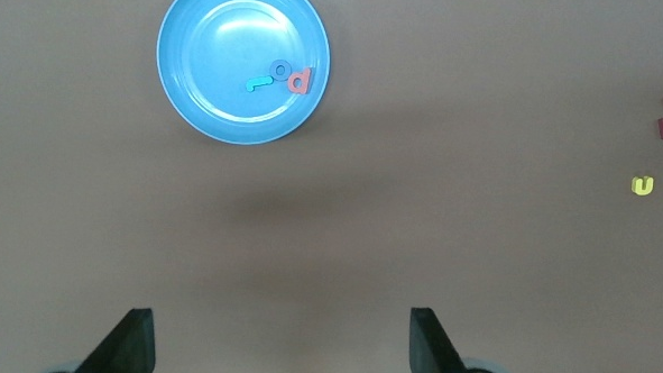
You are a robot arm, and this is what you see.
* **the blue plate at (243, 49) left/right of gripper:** left
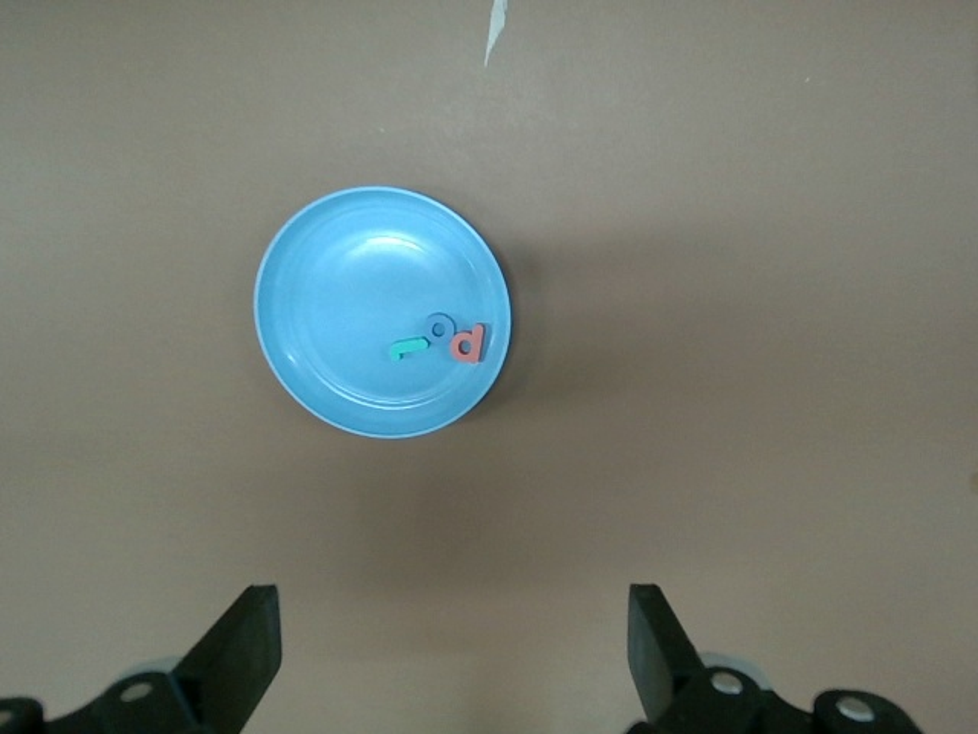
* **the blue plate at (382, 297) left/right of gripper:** left
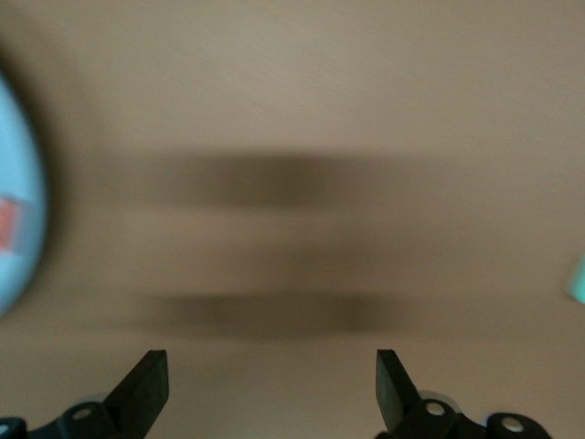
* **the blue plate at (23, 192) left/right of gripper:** left
